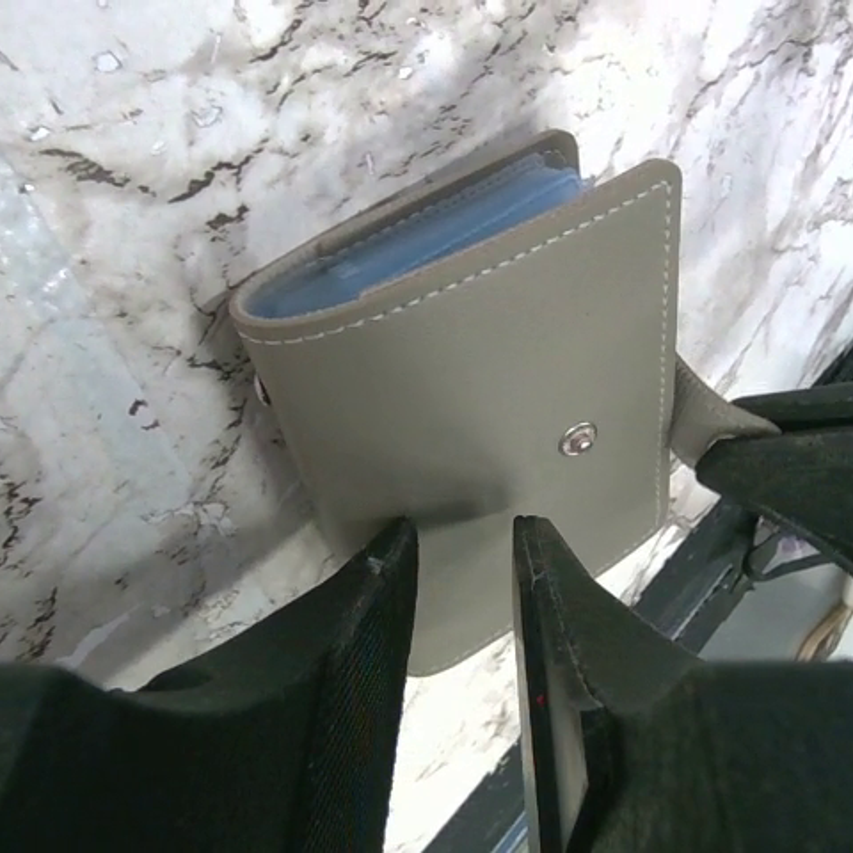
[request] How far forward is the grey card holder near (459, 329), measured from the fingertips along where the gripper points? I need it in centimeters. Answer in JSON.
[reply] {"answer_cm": 0.8}
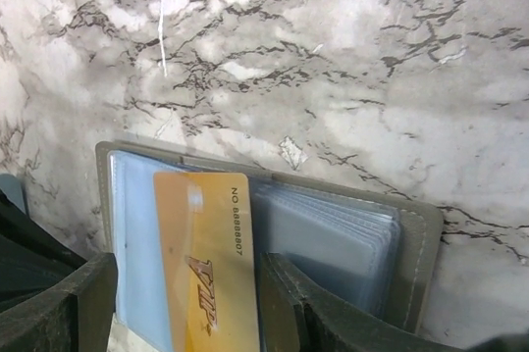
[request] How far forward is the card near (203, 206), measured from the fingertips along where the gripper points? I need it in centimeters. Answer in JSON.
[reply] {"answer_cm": 2.5}
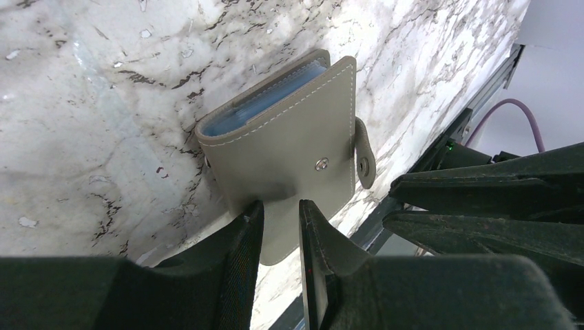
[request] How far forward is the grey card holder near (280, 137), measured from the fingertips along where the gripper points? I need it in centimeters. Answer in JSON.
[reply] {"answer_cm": 0.7}
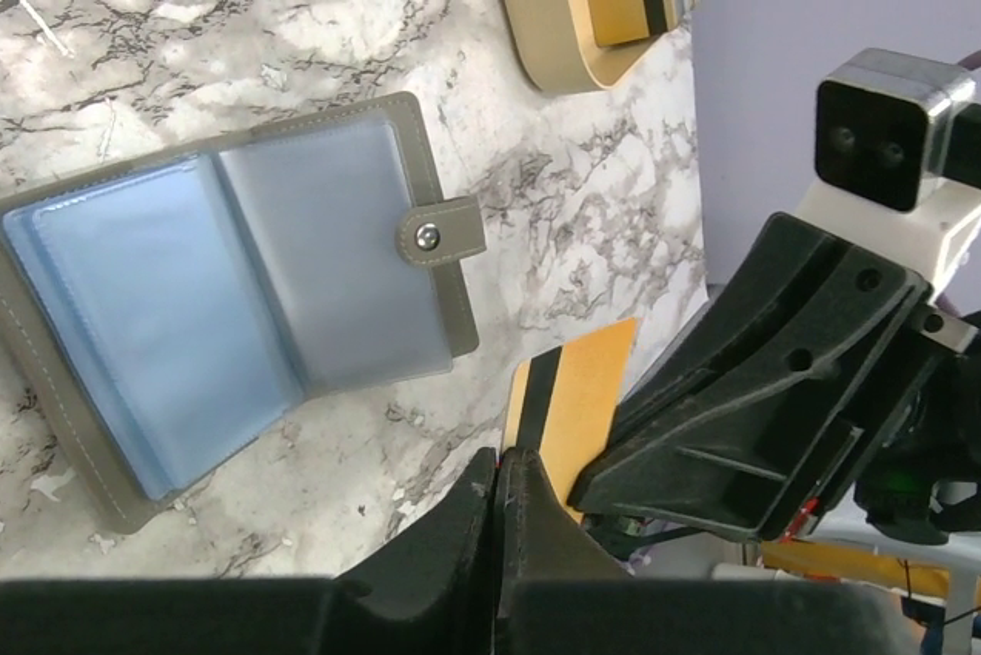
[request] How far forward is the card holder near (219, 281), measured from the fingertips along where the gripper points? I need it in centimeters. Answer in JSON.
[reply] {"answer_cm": 8.8}
